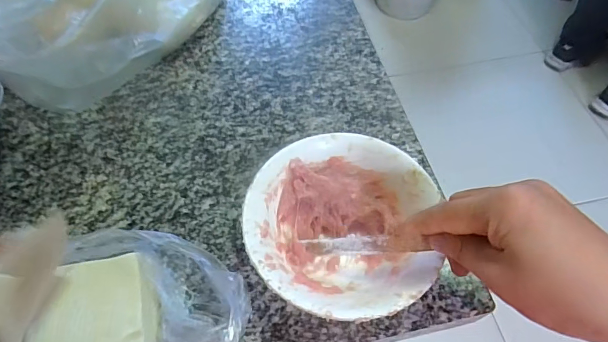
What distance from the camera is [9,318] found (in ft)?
0.754

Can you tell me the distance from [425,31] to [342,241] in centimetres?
143.5

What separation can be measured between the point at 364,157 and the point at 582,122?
4.331 ft

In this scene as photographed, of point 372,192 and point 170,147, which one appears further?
point 170,147

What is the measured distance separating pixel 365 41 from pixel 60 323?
404 millimetres

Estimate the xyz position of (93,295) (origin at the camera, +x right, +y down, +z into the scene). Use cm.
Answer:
(-15.4, 9.1, 29.8)

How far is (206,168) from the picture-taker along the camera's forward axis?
388 millimetres

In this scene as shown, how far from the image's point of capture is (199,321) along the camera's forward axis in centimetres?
30.2

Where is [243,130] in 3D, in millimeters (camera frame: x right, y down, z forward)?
(-60, -40, 411)

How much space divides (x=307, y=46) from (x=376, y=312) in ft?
1.044

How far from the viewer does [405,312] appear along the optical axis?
1.044 ft

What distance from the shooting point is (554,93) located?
141.5cm

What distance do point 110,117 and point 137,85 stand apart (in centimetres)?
4.7

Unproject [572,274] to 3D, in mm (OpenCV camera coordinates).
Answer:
(129, 50, 198)

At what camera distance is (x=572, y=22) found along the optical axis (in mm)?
1387

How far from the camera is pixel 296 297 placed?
27.0 centimetres

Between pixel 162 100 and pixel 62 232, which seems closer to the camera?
pixel 62 232

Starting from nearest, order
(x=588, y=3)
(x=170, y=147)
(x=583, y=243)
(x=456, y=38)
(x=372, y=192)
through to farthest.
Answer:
(x=583, y=243) → (x=372, y=192) → (x=170, y=147) → (x=588, y=3) → (x=456, y=38)

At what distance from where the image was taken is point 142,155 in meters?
0.396

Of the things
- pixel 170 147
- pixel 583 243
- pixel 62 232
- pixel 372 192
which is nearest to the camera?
pixel 583 243

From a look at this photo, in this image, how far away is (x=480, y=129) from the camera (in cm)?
149.0

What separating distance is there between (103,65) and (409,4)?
1407mm
